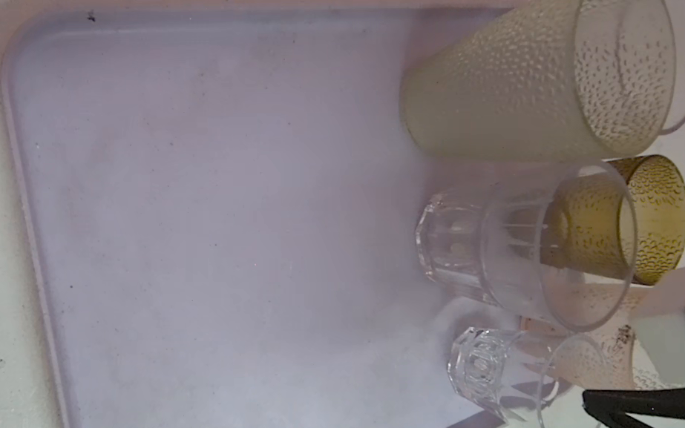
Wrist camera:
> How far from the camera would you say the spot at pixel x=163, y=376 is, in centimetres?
Its depth is about 23.9 cm.
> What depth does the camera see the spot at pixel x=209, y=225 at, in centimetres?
Looks like 25.5 cm.
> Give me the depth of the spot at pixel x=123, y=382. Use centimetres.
It's about 22.6 cm away.
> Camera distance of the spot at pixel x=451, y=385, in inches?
Roughly 14.4 in from the viewpoint.
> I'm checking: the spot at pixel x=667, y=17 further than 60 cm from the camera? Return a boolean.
false
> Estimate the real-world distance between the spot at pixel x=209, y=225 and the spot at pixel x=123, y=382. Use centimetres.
approx 8.6 cm
